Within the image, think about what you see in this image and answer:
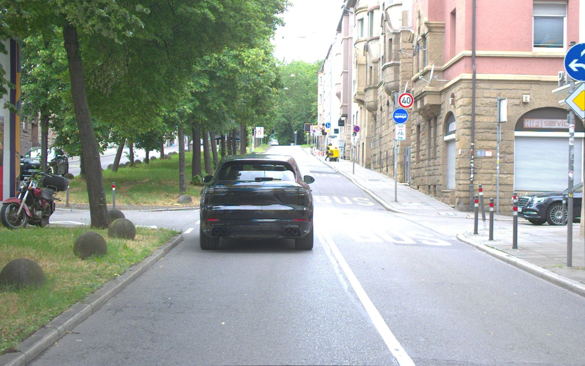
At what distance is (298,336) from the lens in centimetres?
930

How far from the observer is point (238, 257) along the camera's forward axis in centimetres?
1695

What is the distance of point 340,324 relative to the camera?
397 inches

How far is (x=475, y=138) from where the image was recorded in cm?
3643

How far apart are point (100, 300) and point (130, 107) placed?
1199 cm

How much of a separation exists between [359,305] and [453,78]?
30735 millimetres

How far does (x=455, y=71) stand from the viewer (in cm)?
4091

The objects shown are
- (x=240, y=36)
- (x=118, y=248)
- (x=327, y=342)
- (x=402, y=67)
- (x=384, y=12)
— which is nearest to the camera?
(x=327, y=342)

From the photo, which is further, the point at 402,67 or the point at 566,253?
the point at 402,67

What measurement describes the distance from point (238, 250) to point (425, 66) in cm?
2829

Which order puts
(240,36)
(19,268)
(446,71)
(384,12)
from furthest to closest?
(384,12) → (446,71) → (240,36) → (19,268)

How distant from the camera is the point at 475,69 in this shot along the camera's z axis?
36552 mm

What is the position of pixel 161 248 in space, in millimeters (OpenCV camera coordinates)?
(-2126, 1129, 17229)

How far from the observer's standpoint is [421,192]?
46040 millimetres

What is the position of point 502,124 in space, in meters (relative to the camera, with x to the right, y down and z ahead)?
(7.37, -1.90, 36.38)

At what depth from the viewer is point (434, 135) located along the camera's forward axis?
45.3 metres

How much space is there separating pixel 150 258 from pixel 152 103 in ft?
24.7

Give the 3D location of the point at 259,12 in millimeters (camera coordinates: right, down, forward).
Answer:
(-625, -3374, 21256)

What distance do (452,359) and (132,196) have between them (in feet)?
95.3

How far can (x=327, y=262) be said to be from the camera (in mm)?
16161

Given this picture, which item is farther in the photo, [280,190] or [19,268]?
[280,190]

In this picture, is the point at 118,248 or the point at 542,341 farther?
the point at 118,248

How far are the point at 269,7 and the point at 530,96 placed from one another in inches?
636
